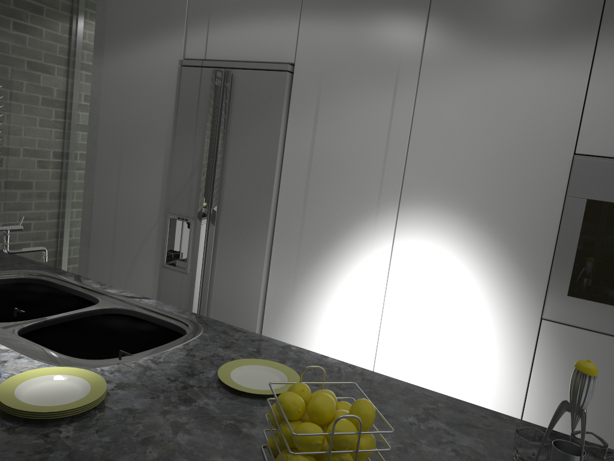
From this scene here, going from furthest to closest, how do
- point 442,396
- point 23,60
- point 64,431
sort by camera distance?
point 23,60
point 442,396
point 64,431

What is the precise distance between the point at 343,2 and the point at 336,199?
96 cm

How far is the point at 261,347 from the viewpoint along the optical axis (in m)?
1.63

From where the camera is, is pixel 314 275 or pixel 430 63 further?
pixel 314 275

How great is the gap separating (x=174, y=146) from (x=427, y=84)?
1.51 m

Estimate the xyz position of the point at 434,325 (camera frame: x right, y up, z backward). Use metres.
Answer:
(0.60, -0.44, -2.49)

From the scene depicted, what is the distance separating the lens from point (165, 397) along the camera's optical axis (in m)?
1.24

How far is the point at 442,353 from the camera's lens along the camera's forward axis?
8.12 feet

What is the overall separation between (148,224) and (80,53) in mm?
2046

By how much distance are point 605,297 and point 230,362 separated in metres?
1.57

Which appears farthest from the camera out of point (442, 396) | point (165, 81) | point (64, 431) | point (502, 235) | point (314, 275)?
point (165, 81)

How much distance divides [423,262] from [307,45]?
1.24 m

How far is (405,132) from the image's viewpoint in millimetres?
2495

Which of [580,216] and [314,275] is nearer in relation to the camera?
[580,216]

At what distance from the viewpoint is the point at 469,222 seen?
2.38 metres

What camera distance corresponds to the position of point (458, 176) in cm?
239

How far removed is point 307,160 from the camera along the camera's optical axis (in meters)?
2.75

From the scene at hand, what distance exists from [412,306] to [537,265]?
59 centimetres

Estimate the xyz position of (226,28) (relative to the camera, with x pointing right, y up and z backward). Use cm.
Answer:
(-45, 112, -294)

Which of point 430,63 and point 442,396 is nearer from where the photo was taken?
point 442,396

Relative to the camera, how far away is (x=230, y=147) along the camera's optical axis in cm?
293

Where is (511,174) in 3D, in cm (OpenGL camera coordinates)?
(88, 24, -228)

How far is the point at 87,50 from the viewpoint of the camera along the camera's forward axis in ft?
14.4
